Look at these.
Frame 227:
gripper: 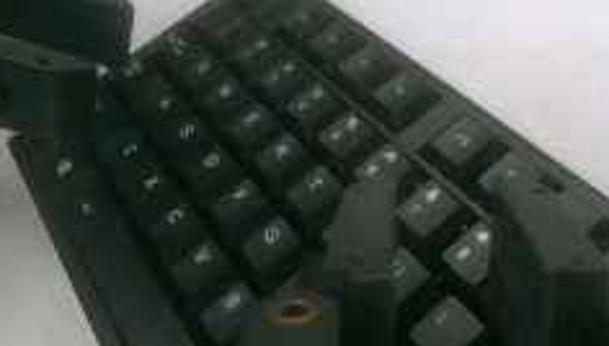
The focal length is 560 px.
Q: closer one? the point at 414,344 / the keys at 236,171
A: The point at 414,344
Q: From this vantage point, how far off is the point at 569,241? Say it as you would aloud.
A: Three inches
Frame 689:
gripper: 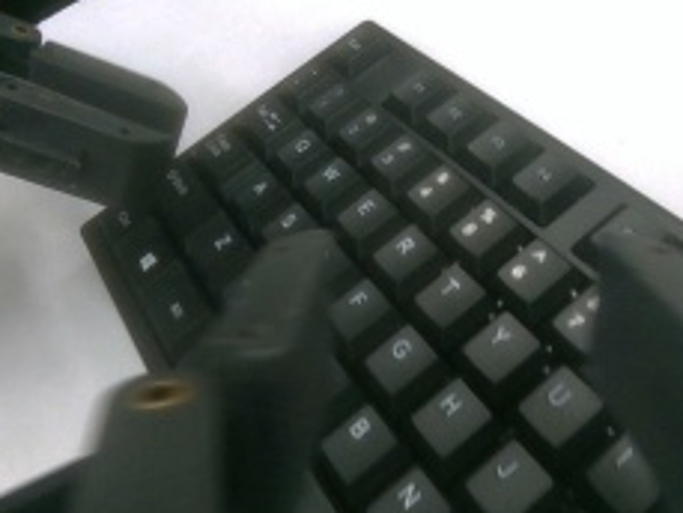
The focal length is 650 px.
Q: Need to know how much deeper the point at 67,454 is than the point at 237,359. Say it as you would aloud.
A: Five inches
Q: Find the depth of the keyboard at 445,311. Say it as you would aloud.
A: Six inches
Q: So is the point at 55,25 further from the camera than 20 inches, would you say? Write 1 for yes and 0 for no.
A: 0
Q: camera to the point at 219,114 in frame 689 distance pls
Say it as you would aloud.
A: Eleven inches
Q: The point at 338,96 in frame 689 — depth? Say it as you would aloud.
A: Eight inches
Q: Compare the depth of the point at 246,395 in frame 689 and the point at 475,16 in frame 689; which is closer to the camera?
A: The point at 246,395 in frame 689
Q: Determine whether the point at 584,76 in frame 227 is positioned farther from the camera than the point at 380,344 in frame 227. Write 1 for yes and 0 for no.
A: 1
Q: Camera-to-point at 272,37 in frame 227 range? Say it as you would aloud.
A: Nine inches
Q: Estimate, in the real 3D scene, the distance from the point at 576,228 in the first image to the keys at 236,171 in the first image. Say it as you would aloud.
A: Five inches
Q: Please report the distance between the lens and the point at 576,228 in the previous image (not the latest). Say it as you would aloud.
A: Three inches
